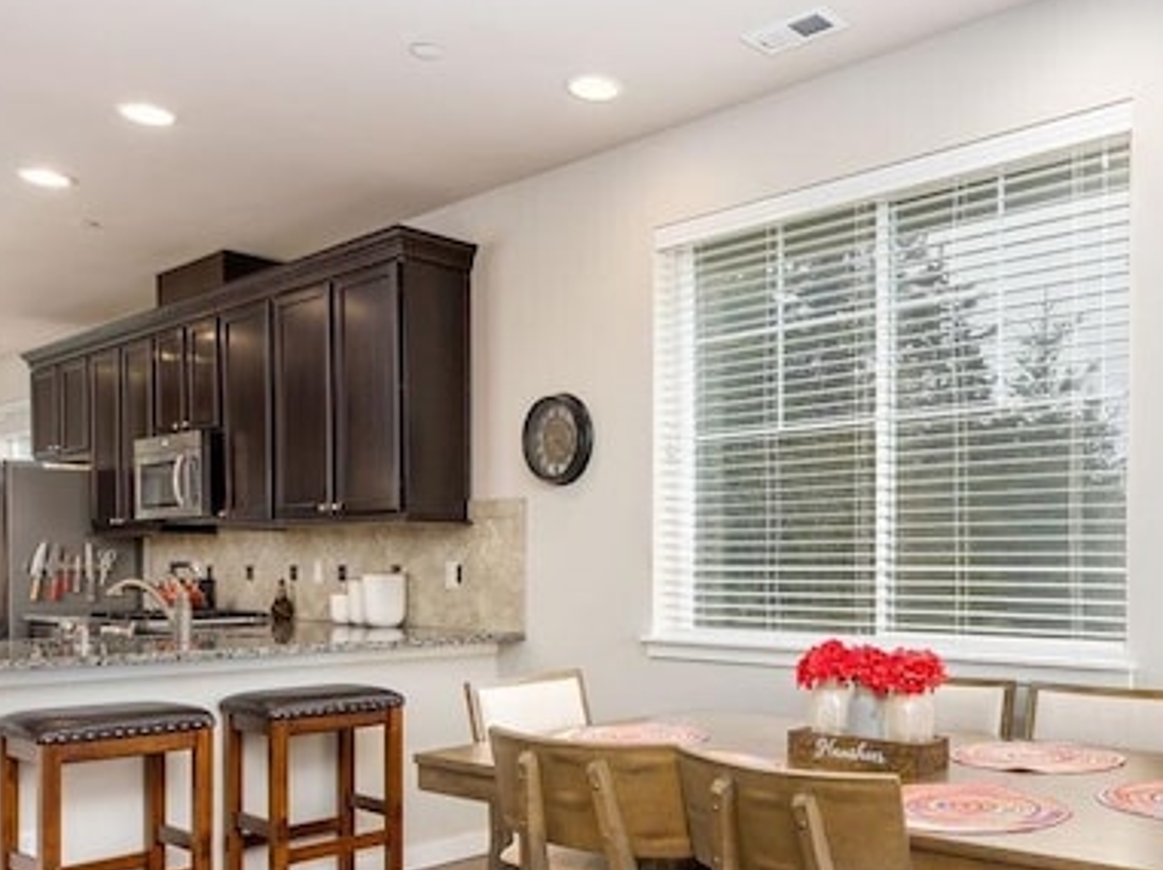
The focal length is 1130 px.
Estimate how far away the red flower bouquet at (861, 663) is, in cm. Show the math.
Edge pixels: (795, 664), (946, 674)
Real size ≈ 32.6 cm
Apparent size = √((946 − 795)² + (674 − 664)²) = 151 px
Depth = focal length × real size ÷ apparent size = 1130 × 32.6 ÷ 151 = 244.0 cm
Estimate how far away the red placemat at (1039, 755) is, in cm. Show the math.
Edge pixels: (954, 754), (1125, 763)
Real size ≈ 38.5 cm
Apparent size = √((1125 − 954)² + (763 − 754)²) = 171 px
Depth = focal length × real size ÷ apparent size = 1130 × 38.5 ÷ 171 = 254.4 cm
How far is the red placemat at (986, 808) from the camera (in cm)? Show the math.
Edge pixels: (904, 810), (1069, 811)
Real size ≈ 29.8 cm
Apparent size = √((1069 − 904)² + (811 − 810)²) = 165 px
Depth = focal length × real size ÷ apparent size = 1130 × 29.8 ÷ 165 = 204.1 cm
